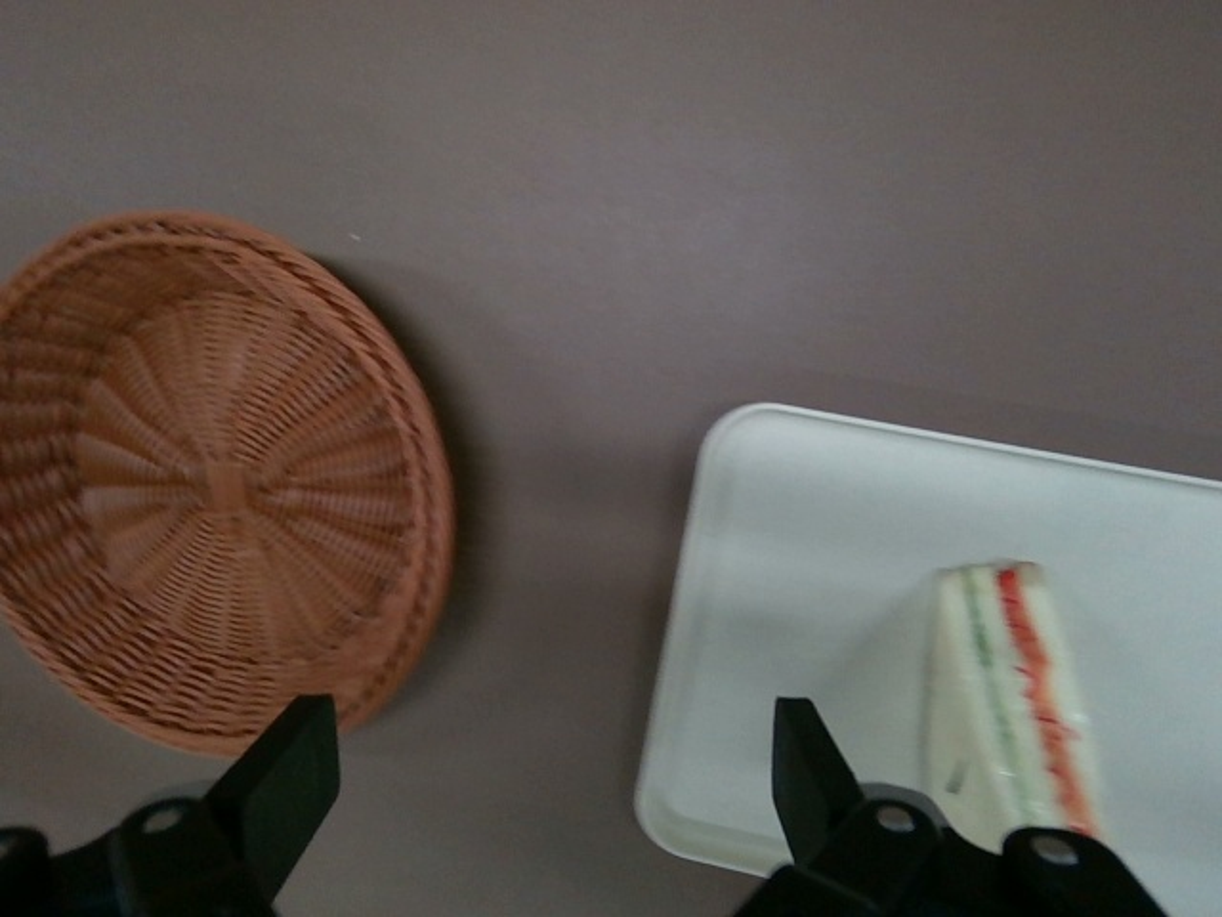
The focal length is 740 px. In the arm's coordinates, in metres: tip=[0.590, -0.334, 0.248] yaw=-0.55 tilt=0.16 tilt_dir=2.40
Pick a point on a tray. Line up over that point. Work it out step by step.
Tray: pixel (825, 520)
Where the gripper would land: (662, 503)
Error right in the picture ≈ 0.086 m
Error up in the picture ≈ -0.008 m
Picture right, in the arm's axes = (cos(yaw), sin(yaw)) = (cos(-0.55), sin(-0.55)) = (0.853, -0.523)
Picture up, in the arm's axes = (-sin(yaw), cos(yaw)) = (0.523, 0.853)
Move = error right · picture right + error up · picture up = 0.086 · (0.853, -0.523) + (-0.008) · (0.523, 0.853) = (0.069, -0.052) m
Target = tip + move = (0.590, -0.334) + (0.069, -0.052) = (0.659, -0.386) m
Length of the move = √(0.069² + (-0.052)²) = 0.086 m
Lined up before moving (within 0.02 m)? 0.086 ≥ 0.02, so no
